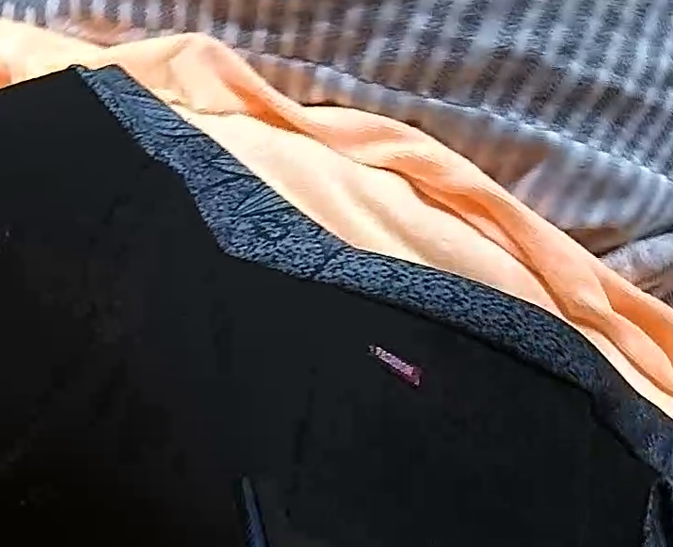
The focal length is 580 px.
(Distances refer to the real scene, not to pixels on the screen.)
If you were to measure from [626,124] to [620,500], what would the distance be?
0.163m

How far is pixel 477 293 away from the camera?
20.6 centimetres

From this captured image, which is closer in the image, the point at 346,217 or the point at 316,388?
the point at 316,388

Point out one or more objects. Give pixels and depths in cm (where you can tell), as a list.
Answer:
- black pants (172,356)
- grey patterned waistband (455,309): 20.2 cm

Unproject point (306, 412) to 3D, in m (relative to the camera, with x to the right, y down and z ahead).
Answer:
(-0.008, 0.037, 0.153)

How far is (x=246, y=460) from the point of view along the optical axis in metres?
0.133

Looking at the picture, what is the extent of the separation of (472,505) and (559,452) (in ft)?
0.183

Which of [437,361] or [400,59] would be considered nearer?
[437,361]

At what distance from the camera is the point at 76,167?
0.135 m

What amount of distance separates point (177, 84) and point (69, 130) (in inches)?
4.67

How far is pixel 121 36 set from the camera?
0.256m

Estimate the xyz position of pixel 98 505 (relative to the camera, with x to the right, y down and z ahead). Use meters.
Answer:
(-0.033, 0.033, 0.072)

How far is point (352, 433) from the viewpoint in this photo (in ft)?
0.527

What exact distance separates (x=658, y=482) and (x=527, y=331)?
0.112 m

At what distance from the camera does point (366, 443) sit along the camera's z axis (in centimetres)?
16.3

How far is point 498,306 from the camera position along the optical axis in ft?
0.683

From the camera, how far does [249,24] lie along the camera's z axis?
251 mm

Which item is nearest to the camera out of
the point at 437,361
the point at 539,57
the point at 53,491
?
the point at 53,491
